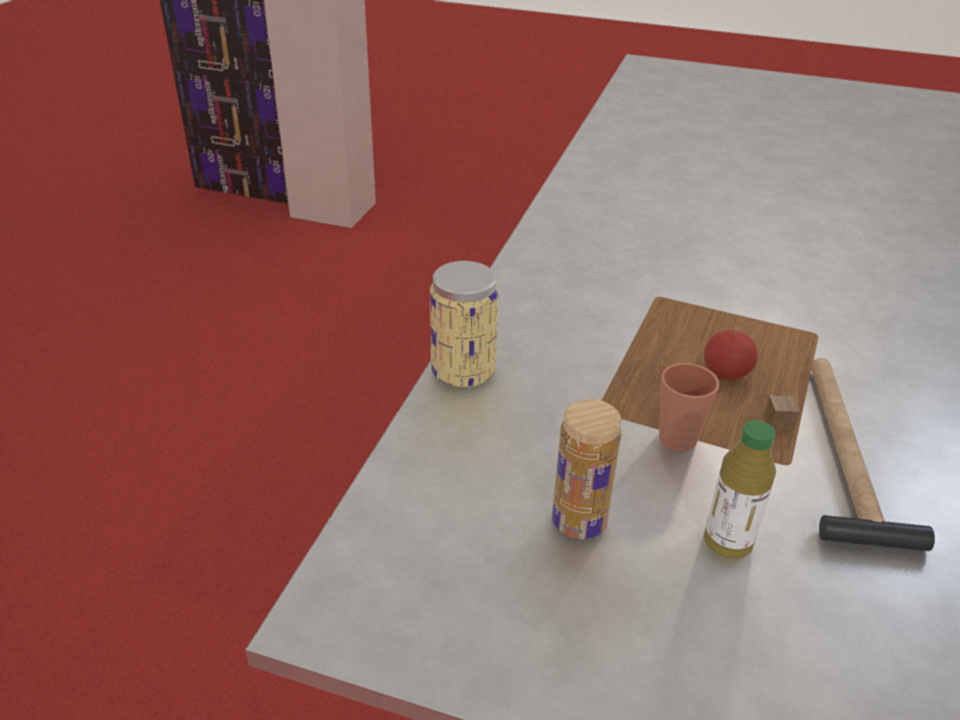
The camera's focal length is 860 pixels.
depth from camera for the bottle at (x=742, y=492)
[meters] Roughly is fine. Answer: 0.85 m.
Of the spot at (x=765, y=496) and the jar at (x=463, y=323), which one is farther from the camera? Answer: The jar at (x=463, y=323).
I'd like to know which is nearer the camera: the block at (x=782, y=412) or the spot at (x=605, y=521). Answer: The spot at (x=605, y=521).
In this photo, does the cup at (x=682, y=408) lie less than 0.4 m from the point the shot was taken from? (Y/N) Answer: N.
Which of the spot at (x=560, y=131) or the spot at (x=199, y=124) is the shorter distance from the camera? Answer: The spot at (x=199, y=124).
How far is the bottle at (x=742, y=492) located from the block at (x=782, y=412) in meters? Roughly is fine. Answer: 0.24 m.
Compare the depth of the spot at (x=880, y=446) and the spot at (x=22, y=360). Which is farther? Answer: The spot at (x=22, y=360).
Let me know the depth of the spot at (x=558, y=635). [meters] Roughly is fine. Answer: 0.82 m.
